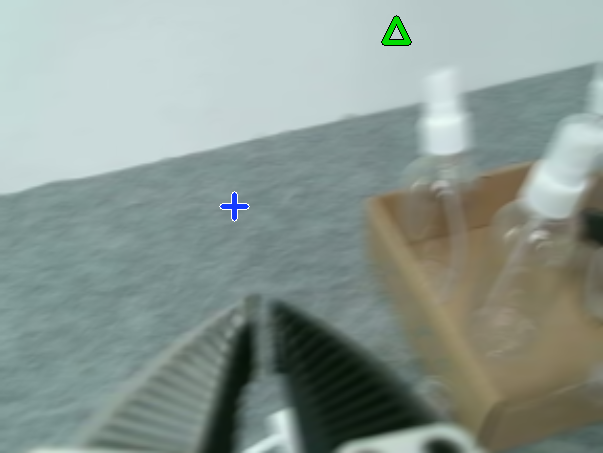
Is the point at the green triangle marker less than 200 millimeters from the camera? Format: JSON {"result": false}
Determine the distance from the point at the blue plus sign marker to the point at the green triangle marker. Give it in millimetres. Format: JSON {"result_mm": 229}
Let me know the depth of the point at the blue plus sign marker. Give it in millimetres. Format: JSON {"result_mm": 381}
